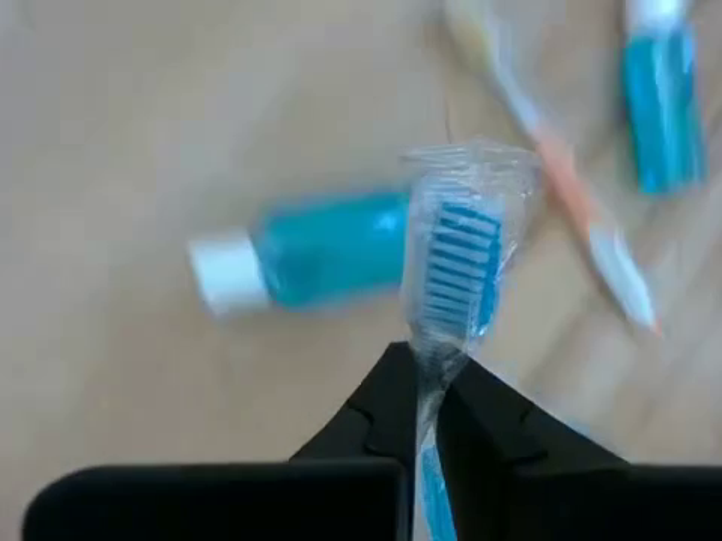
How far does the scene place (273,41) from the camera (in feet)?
0.624

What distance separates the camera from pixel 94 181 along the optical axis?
0.571 feet

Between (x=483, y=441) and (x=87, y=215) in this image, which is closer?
(x=483, y=441)

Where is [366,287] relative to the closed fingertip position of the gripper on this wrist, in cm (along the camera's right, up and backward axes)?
(-1.2, 1.4, -7.9)

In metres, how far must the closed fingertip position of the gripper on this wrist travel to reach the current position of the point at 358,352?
0.096

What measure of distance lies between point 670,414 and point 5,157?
1.048ft

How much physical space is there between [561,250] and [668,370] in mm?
96

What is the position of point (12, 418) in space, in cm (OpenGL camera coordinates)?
(-11.9, -5.1, -16.9)

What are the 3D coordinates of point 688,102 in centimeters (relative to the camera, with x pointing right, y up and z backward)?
(15.6, 8.0, -22.5)

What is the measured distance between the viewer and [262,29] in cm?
18.9

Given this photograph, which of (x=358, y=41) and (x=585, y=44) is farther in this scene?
(x=585, y=44)

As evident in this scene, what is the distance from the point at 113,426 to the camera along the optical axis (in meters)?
0.178

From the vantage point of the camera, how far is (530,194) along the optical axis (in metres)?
0.218

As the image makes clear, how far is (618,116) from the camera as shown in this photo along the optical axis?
0.238 m

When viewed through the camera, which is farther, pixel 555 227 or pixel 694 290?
pixel 694 290

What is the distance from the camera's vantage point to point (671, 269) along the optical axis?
25.0cm

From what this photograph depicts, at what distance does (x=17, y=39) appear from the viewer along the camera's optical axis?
16.6 cm

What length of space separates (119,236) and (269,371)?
7.4cm

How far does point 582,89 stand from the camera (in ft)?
0.758

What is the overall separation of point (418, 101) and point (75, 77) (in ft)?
0.423

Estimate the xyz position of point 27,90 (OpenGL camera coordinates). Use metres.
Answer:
(-0.113, 0.061, -0.168)

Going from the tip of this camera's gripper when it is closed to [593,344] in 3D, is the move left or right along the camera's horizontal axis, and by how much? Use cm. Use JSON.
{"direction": "right", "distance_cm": 10.1}

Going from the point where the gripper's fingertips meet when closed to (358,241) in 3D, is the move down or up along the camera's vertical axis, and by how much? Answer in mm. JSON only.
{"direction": "up", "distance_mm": 31}

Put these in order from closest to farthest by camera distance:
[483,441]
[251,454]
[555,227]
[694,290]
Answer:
[483,441] → [251,454] → [555,227] → [694,290]

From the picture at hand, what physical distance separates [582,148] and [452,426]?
19.5cm

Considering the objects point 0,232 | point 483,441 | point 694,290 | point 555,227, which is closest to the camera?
point 483,441

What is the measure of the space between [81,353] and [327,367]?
89 millimetres
